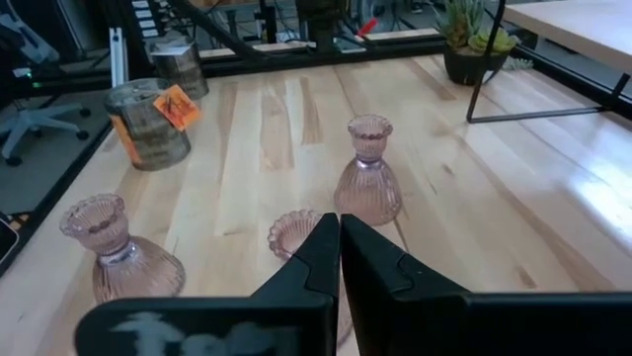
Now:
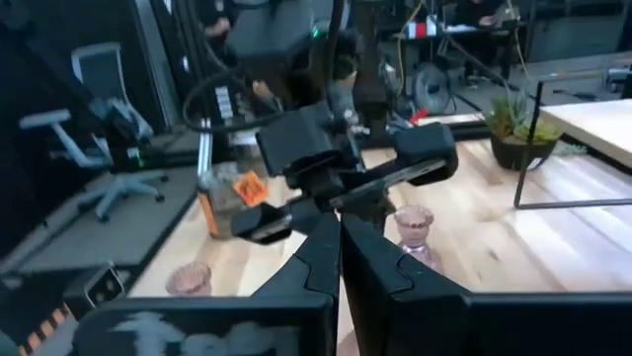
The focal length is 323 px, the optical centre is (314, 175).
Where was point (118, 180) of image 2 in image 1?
[23, 116]
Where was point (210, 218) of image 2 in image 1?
[129, 143]
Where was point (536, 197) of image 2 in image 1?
[487, 110]
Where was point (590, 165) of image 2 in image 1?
[535, 79]
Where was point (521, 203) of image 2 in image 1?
[474, 116]
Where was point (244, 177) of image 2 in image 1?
[166, 92]
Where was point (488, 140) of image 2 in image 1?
[440, 55]
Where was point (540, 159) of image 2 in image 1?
[491, 73]
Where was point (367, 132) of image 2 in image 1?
[313, 45]
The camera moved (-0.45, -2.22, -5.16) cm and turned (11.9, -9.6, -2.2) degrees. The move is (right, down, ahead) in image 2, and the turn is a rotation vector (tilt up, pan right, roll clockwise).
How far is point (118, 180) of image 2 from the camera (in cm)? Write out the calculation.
Same point in image 1: (23, 116)
Lens distortion: small
Corrected for the turn = (23, 116) rotated by (-11.9, 9.6, 2.2) degrees = (114, 178)
Parallax in x = 114 - 118 = -4 px, too small to triangulate
Estimated depth ≈ 268.7 cm
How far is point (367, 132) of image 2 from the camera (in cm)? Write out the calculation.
Same point in image 1: (313, 45)
Lens distortion: small
Corrected for the turn = (313, 45) rotated by (-11.9, 9.6, 2.2) degrees = (370, 118)
Parallax in y = 118 - 132 = -14 px
Pixels from centre = 118 - 175 = -57 px
Depth = (focal length · move down - pixels from centre · move ahead) / parallax = (323 · (-2.22) - (-57) · (-5.16)) / (-14) = (-717.06 - 294.12) / (-14) = -1011.18 / (-14) = 72.2 cm
